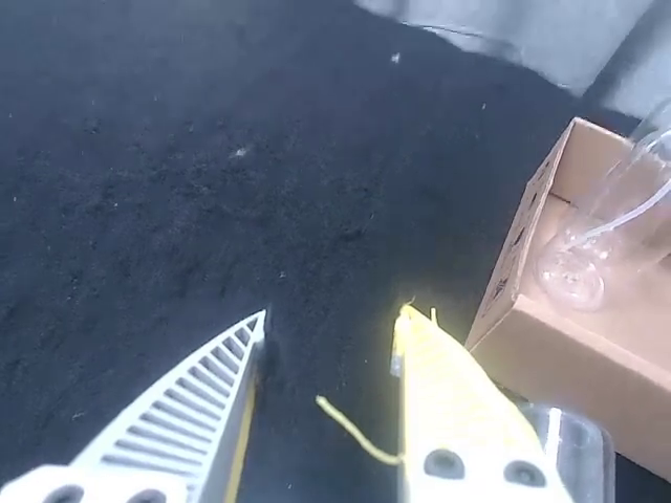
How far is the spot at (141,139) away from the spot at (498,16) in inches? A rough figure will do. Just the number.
18
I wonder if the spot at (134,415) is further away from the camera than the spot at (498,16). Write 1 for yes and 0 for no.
0
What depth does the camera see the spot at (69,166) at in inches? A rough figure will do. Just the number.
10
